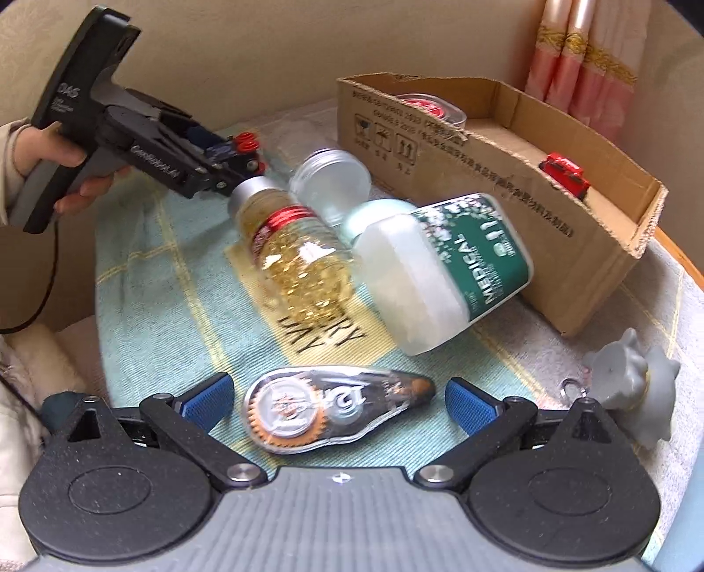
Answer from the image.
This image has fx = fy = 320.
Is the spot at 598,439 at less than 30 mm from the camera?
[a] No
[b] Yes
a
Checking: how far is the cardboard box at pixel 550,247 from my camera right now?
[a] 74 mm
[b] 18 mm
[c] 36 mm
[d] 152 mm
d
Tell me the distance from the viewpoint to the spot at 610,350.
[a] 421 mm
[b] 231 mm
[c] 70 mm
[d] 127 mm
d
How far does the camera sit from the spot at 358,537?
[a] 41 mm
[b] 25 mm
a
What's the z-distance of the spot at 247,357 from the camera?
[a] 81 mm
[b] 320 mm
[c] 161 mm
c
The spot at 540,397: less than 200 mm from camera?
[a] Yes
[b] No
a
